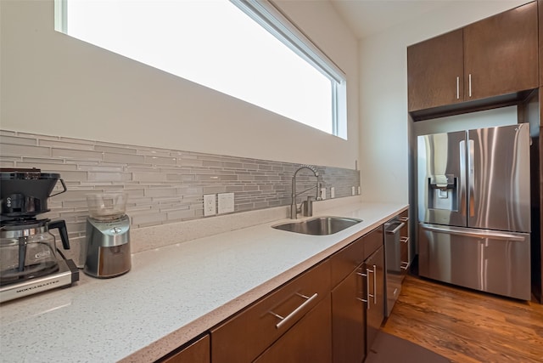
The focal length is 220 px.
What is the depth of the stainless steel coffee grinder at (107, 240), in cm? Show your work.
Endpoints: (108, 192), (108, 278)
True size ~ 25.0 cm
Size in the image = 278 - 192 = 86 px
Depth = focal length * true size / size in the image = 220 * 25.0 / 86 = 64.0 cm
